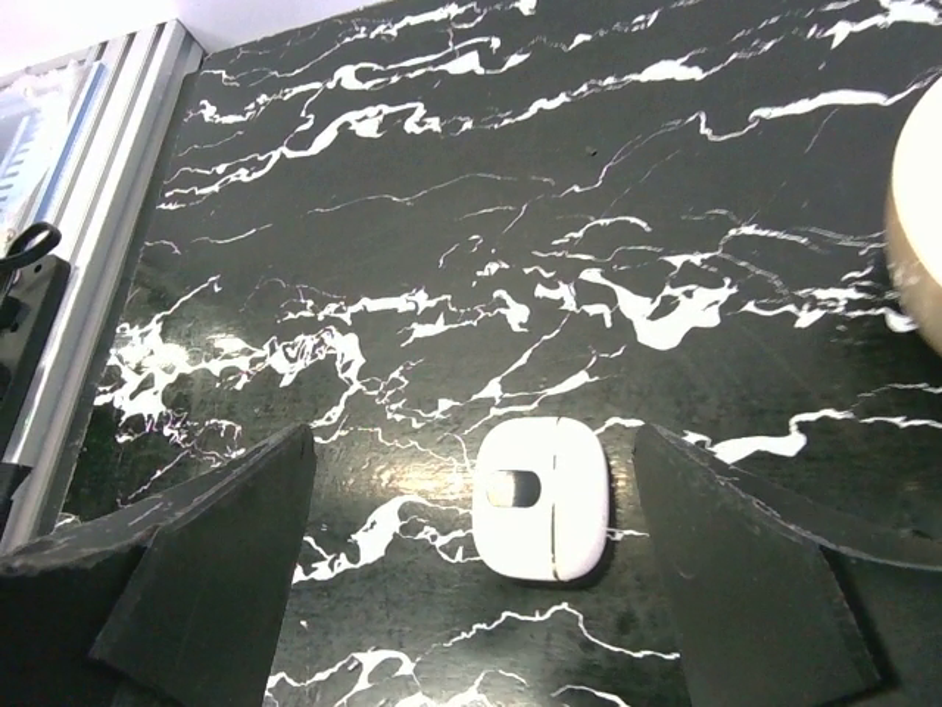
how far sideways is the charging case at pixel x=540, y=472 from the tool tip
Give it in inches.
0.9 inches to the right
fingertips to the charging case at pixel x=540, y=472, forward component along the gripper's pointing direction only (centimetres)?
1.2 centimetres
